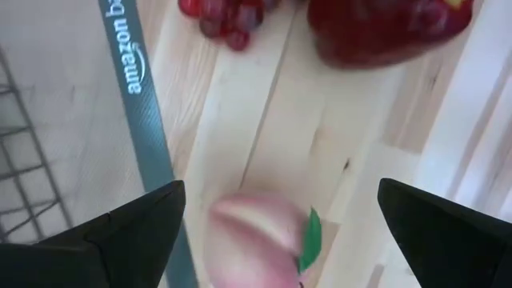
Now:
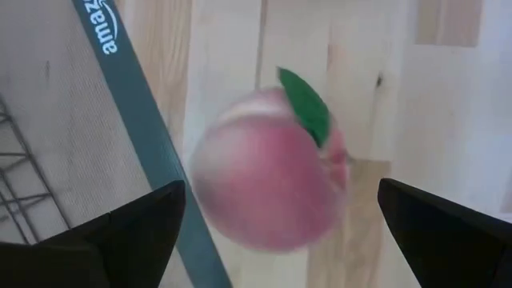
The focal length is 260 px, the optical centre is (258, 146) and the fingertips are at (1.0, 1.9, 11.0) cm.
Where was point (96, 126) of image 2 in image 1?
[110, 153]
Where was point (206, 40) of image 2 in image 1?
[220, 100]
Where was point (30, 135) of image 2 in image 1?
[48, 147]
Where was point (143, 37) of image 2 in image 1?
[166, 85]
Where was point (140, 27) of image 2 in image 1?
[165, 77]
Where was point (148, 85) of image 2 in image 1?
[163, 126]
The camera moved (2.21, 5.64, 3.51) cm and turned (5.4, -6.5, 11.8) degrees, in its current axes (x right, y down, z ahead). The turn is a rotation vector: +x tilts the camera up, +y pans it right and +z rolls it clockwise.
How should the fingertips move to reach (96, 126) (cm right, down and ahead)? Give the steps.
Same point in image 1: (110, 153)
Lens distortion: small
With the camera's turn undone = (110, 153) rotated by (-5.4, 6.5, -11.8) degrees = (152, 202)
Parallax in y = 202 - 126 = 76 px
Pixels from centre = 202 - 146 = 56 px
Depth = (focal length · move down - pixels from centre · move ahead) / parallax = (260 · 5.64 - 56 · 3.51) / 76 = (1466.4 - 196.56) / 76 = 1269.84 / 76 = 16.7 cm
Right of the camera = (x - centre x) · depth / focal length = (96 - 258) · 16.7 / 260 = -10.4 cm
Down from the camera = (y - centre y) · depth / focal length = (126 - 146) · 16.7 / 260 = -1.3 cm
From the fingertips = (right, down, depth) - fingertips = (-10.4, -1.3, 16.7) - (1.0, 1.9, 11.0) = (-11.4, -3.2, 5.7) cm
Between the fingers? no
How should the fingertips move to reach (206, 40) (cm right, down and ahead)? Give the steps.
Same point in image 1: (220, 100)
Lens distortion: small
With the camera's turn undone = (220, 100) rotated by (-5.4, 6.5, -11.8) degrees = (244, 131)
Parallax in y = 131 - 40 = 91 px
Pixels from centre = 131 - 146 = -15 px
Depth = (focal length · move down - pixels from centre · move ahead) / parallax = (260 · 5.64 - (-15) · 3.51) / 91 = (1466.4 - (-52.65)) / 91 = 1519.05 / 91 = 16.7 cm
Right of the camera = (x - centre x) · depth / focal length = (206 - 258) · 16.7 / 260 = -3.3 cm
Down from the camera = (y - centre y) · depth / focal length = (40 - 146) · 16.7 / 260 = -6.8 cm
From the fingertips = (right, down, depth) - fingertips = (-3.3, -6.8, 16.7) - (1.0, 1.9, 11.0) = (-4.3, -8.7, 5.7) cm
Between the fingers? no
